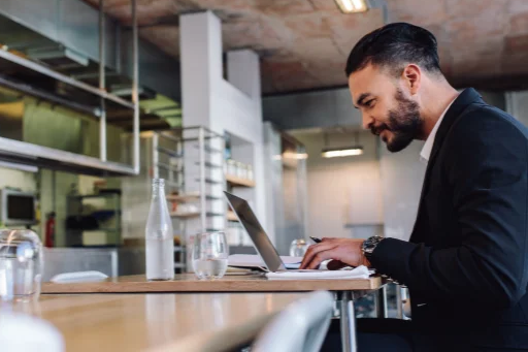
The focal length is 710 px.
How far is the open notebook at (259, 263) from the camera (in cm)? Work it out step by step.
Edges: (228, 259), (300, 262)
Actual size ≈ 22.5 cm
Size in pixels = √((300 - 228)² + (262 - 259)²) = 72 px
Distance from the camera = focal length × actual size / size in pixels = 710 × 22.5 / 72 = 221.9 cm
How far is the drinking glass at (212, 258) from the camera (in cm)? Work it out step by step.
Edges: (210, 231), (210, 279)
Actual size ≈ 12.3 cm
Size in pixels = 279 - 231 = 48 px
Distance from the camera = focal length × actual size / size in pixels = 710 × 12.3 / 48 = 181.9 cm
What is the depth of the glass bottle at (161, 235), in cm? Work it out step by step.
Edges: (157, 178), (159, 280)
Actual size ≈ 28.1 cm
Size in pixels = √((159 - 157)² + (280 - 178)²) = 102 px
Distance from the camera = focal length × actual size / size in pixels = 710 × 28.1 / 102 = 195.6 cm
